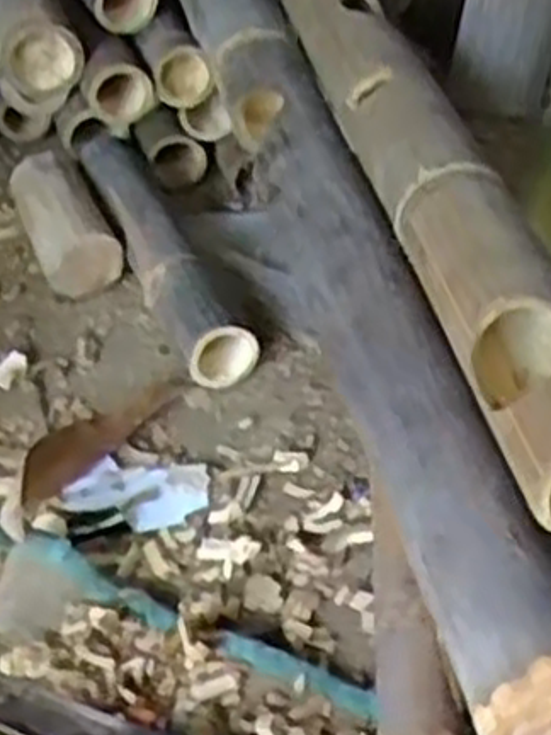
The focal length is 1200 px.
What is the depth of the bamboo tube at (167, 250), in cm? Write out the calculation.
Edge pixels: (79, 138), (240, 383)
Real size ≈ 23.5 cm
Apparent size = √((240 - 79)² + (383 - 138)²) = 293 px
Distance = focal length × real size / apparent size = 1200 × 23.5 / 293 = 96.2 cm
